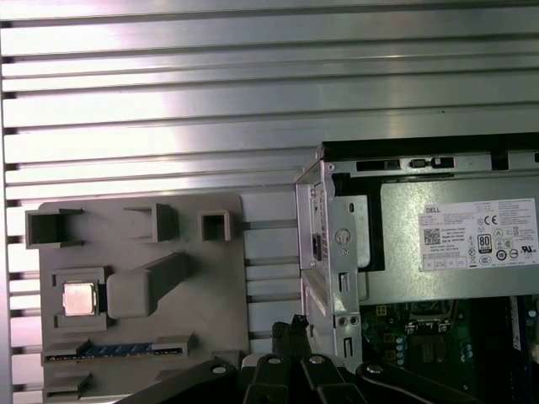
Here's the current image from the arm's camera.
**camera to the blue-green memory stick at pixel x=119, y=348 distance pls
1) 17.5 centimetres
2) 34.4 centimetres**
2

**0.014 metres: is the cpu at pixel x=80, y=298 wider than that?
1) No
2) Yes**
2

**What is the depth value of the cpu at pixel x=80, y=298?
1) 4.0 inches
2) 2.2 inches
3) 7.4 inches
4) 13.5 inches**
4

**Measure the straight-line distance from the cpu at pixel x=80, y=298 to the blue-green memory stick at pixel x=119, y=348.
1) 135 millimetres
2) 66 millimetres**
2

